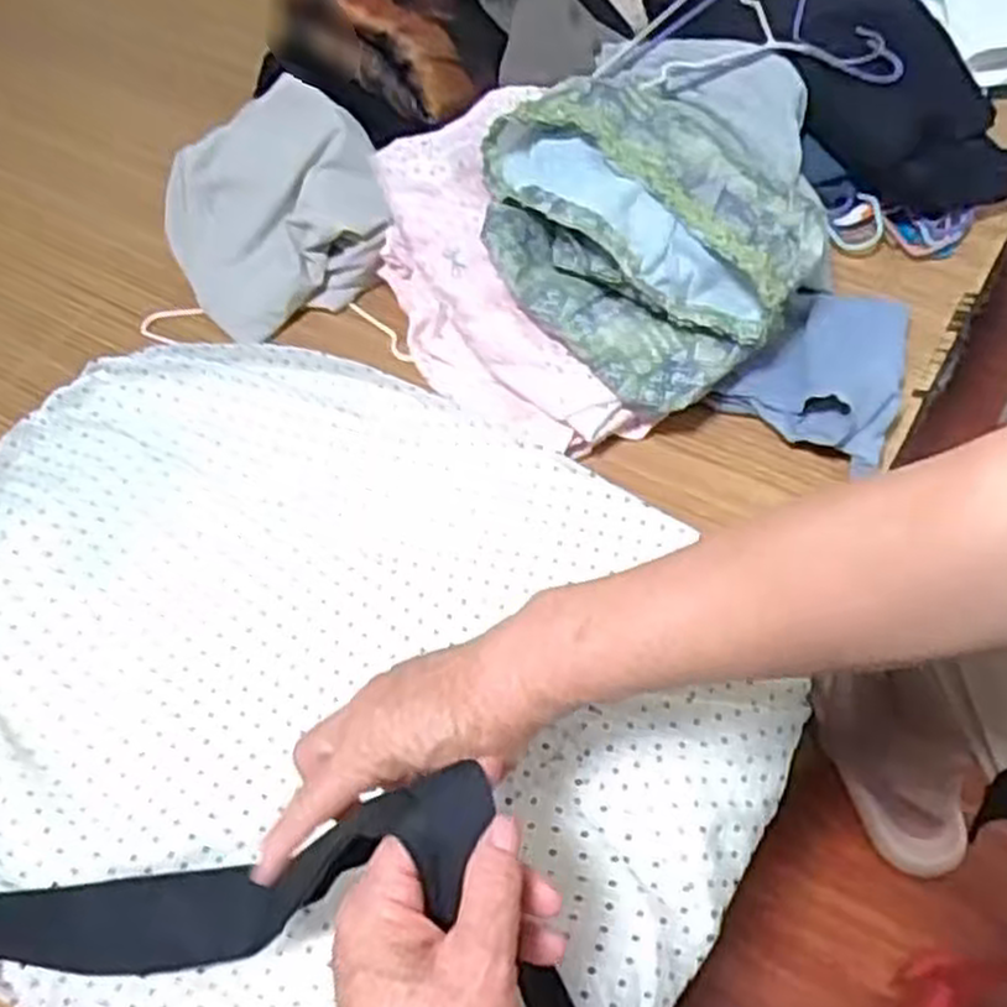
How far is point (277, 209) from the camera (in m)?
0.770
